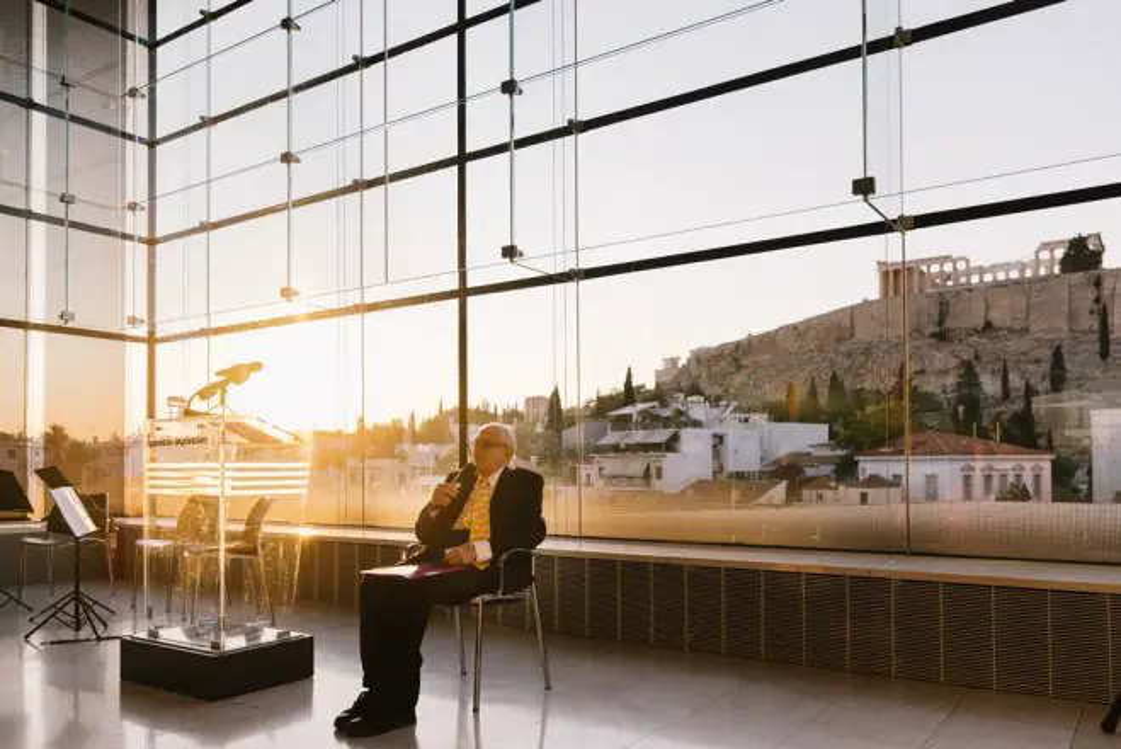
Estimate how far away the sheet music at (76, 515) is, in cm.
569.9
